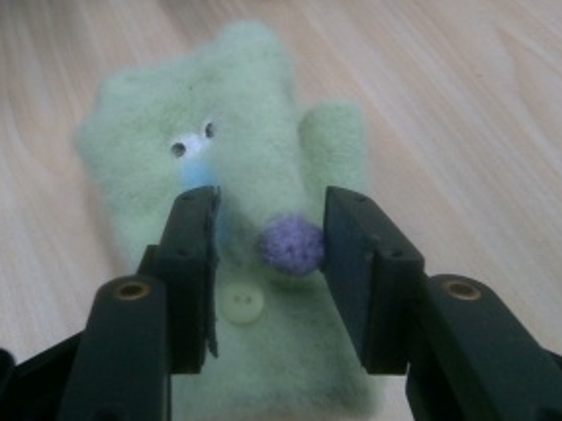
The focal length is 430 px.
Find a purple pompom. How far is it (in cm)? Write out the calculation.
Pixel: (288, 245)
Endpoints: (279, 271), (305, 220)
Apparent span = sqrt((305 - 279)^2 + (271 - 220)^2) = 57 px
Actual span ≈ 1.4 cm
Distance = focal length * actual span / apparent span = 430 * 1.4 / 57 = 10.6 cm
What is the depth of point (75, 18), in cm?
21.5
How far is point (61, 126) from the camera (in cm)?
18.5
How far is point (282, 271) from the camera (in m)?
0.10
